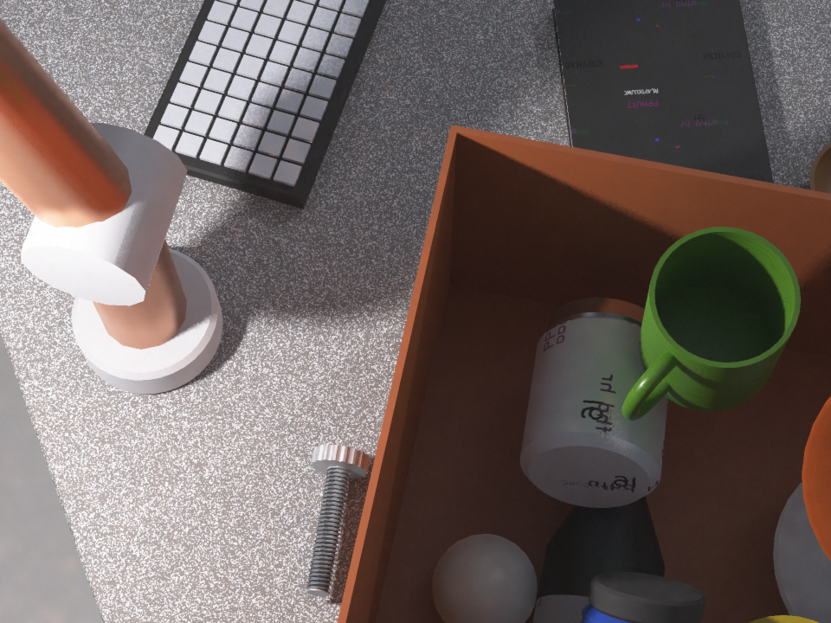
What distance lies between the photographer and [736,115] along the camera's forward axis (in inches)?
45.01

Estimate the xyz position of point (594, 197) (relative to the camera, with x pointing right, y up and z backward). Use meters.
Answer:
(0.108, 0.069, -0.939)

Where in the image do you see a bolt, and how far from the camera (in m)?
[331,508], 1.014 m

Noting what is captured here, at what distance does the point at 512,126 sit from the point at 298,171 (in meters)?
0.165

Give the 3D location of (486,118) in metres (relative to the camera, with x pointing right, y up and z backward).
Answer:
(0.053, 0.144, -1.158)

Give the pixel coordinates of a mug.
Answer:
[714,319]

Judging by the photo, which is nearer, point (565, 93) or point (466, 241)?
point (466, 241)

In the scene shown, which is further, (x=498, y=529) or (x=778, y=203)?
(x=498, y=529)

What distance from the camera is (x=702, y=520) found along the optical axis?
1.033 m

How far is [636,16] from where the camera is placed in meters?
1.177

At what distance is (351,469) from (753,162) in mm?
372

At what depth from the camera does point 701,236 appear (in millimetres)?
867

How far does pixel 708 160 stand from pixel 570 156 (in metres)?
0.261

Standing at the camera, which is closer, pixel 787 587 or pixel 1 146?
pixel 1 146

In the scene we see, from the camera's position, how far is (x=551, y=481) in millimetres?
945

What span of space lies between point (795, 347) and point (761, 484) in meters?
0.102

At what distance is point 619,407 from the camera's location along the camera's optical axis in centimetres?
91.4

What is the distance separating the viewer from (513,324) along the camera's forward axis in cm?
108.9

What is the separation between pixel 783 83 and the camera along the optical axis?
117.0 centimetres
